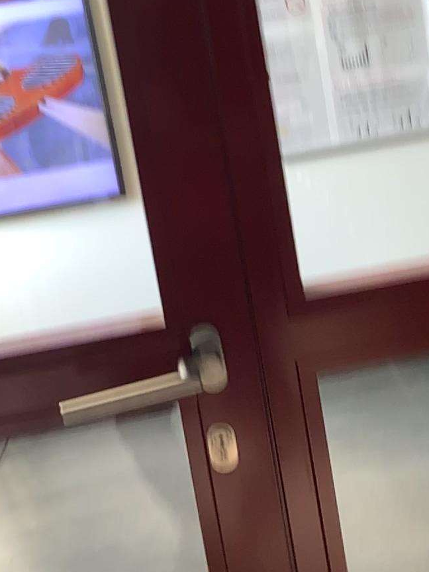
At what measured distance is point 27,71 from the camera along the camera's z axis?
363 centimetres

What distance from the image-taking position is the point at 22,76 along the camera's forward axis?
3.64 meters

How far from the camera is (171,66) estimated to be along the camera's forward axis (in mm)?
1062

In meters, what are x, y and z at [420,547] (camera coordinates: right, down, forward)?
(0.53, 0.67, 2.74)

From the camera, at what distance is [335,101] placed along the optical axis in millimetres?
3746

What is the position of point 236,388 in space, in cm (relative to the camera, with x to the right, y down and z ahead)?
(2, 11, 115)

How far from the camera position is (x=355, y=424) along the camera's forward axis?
358 centimetres

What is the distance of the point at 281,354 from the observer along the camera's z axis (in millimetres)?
1146

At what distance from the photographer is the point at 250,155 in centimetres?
108

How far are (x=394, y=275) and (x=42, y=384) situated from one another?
0.39m

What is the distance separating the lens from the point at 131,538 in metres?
3.11

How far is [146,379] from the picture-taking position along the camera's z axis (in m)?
1.13

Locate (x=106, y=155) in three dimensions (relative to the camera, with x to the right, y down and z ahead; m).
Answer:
(-0.37, -0.45, 3.70)
